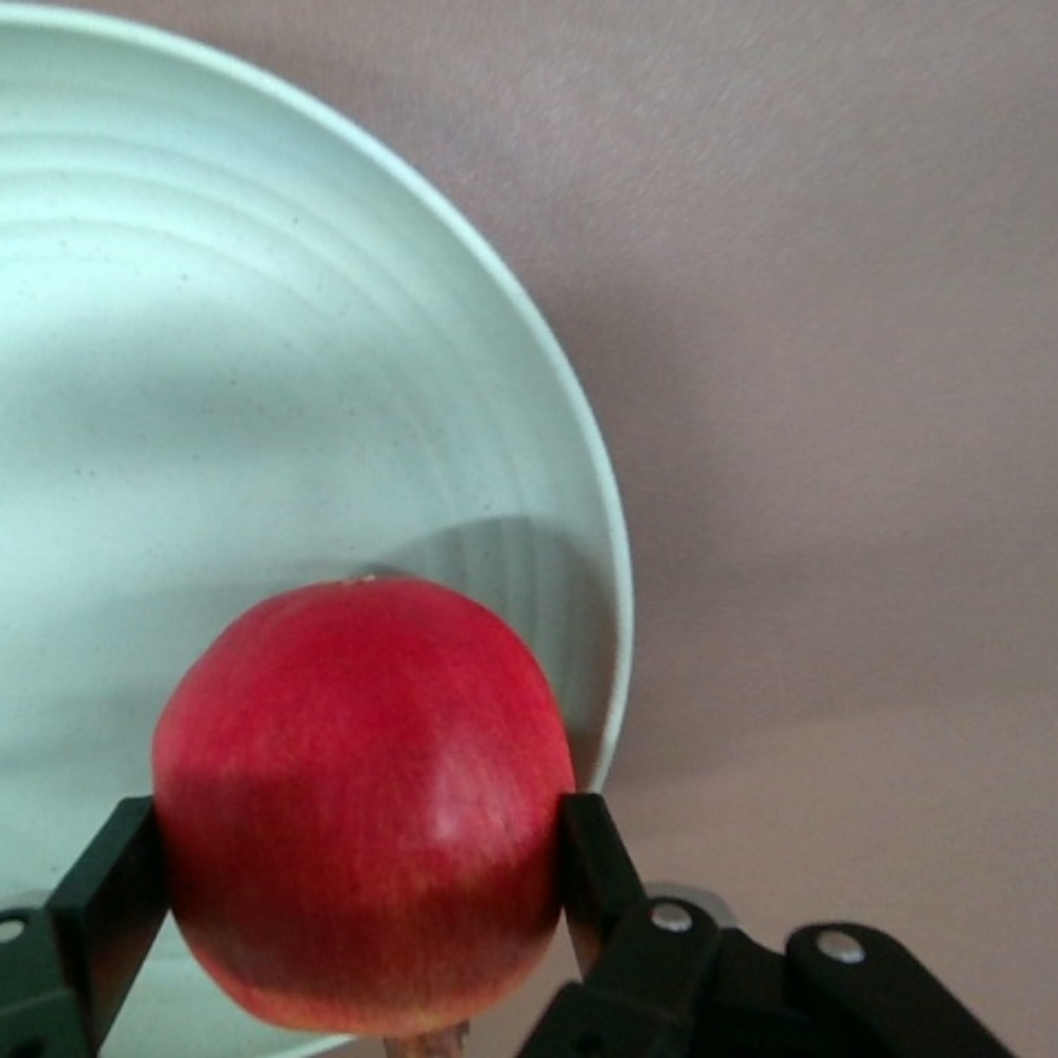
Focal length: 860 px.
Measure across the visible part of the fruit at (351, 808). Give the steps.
Actual size ≈ 6.4 cm
Edge pixels: (157, 808), (556, 808)
Size in the image = 556 - 157 = 399 px
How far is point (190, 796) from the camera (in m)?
0.13
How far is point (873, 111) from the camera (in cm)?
15.7
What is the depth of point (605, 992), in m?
0.09
